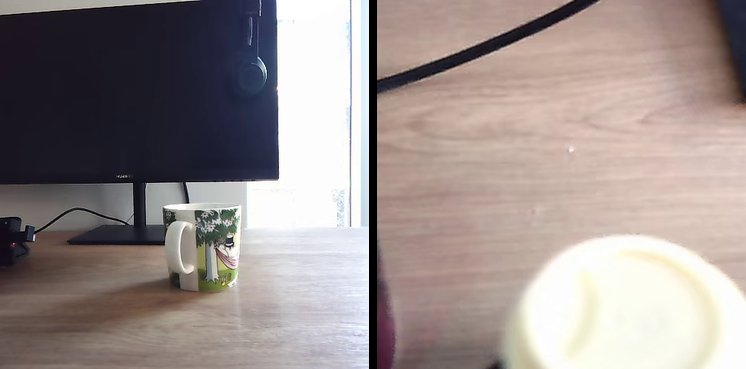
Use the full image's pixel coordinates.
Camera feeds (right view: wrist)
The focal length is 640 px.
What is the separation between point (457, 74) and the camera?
23.1cm

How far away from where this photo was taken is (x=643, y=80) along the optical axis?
0.224 meters

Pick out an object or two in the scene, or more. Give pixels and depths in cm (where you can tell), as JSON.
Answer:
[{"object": "black cable", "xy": [547, 18]}, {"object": "cream-beige coffee capsule", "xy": [633, 356], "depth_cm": 7.6}, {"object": "wood-grain table", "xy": [614, 129], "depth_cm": 20.2}]

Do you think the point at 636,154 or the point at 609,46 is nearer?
the point at 636,154

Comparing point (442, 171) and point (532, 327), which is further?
point (442, 171)

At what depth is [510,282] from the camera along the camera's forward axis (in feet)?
0.511

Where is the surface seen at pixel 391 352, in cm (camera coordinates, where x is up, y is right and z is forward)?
(-3.5, -3.5, 13.9)

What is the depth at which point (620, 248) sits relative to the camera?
0.090 metres

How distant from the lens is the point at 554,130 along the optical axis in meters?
0.203

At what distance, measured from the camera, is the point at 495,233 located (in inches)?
6.64

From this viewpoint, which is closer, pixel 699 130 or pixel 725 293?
pixel 725 293

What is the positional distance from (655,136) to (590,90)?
0.035 m

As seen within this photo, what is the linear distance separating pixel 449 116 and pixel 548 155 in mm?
39

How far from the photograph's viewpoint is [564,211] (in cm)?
17.4

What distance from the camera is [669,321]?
0.079m

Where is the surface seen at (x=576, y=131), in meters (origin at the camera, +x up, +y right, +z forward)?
(0.016, 0.005, 0.201)

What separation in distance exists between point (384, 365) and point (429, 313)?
1.9cm
